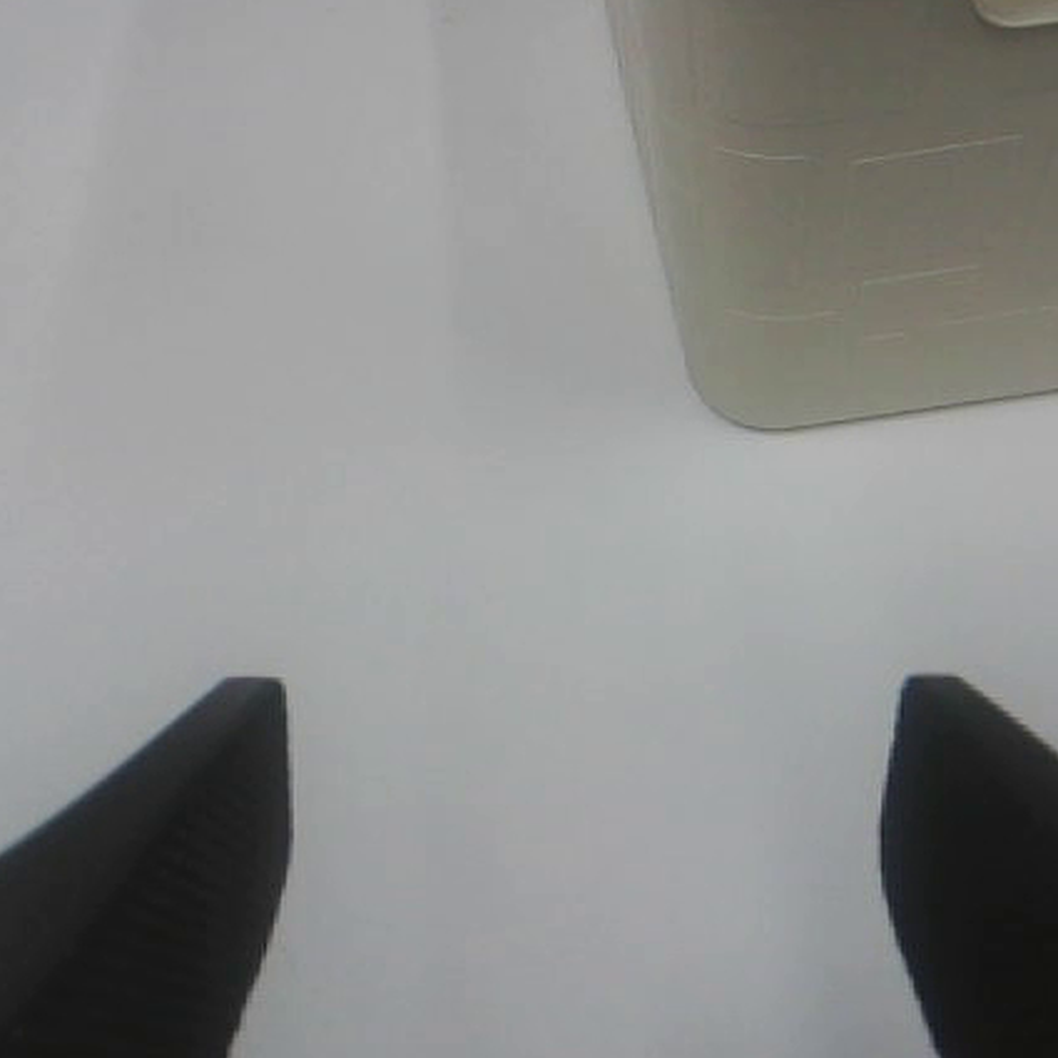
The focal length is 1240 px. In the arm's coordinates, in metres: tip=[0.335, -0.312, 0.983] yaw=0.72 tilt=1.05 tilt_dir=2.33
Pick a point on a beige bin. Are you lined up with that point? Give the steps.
Beige bin: at (987, 210)
Going straight down, the gripper lands: below the picture
Gap right in the picture ≈ 0.111 m
Gap up in the picture ≈ 0.225 m
Picture right, in the arm's axes = (cos(yaw), sin(yaw)) = (cos(0.72), sin(0.72)) = (0.752, 0.659)
Picture up, in the arm's axes = (-sin(yaw), cos(yaw)) = (-0.659, 0.752)
Move = gap right × picture right + gap up × picture up = 0.111 × (0.752, 0.659) + 0.225 × (-0.659, 0.752) = (-0.065, 0.242) m
New position = tip + move = (0.335, -0.312) + (-0.065, 0.242) = (0.270, -0.070) m
Length of the move = √((-0.065)² + 0.242²) = 0.251 m
Lined up (within 0.02 m)? 0.251 ≥ 0.02, so no
